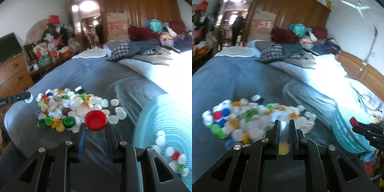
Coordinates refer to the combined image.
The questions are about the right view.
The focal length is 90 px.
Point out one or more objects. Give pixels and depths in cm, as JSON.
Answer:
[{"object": "white cap", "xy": [284, 130], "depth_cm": 10.9}]

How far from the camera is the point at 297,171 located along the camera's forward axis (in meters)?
0.178

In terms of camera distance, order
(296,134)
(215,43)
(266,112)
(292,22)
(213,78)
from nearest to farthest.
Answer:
(296,134), (266,112), (213,78), (215,43), (292,22)

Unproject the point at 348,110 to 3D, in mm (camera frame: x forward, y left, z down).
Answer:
(480, -392, 88)

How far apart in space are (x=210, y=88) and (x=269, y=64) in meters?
0.562

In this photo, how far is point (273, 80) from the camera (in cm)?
55.5

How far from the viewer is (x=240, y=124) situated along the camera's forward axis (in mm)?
208

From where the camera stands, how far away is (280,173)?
0.534 ft

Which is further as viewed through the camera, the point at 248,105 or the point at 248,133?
the point at 248,105

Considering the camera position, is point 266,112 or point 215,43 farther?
point 215,43

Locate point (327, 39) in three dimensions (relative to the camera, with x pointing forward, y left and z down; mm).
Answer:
(1555, -874, -1223)

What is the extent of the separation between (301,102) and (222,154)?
0.410 meters

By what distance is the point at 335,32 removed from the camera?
4.921ft

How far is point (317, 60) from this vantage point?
1.108 metres

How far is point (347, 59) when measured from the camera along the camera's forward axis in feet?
4.464

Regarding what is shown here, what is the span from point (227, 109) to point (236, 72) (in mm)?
336

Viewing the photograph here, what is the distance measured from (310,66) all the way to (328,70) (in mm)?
267

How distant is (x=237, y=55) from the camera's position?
0.720 m
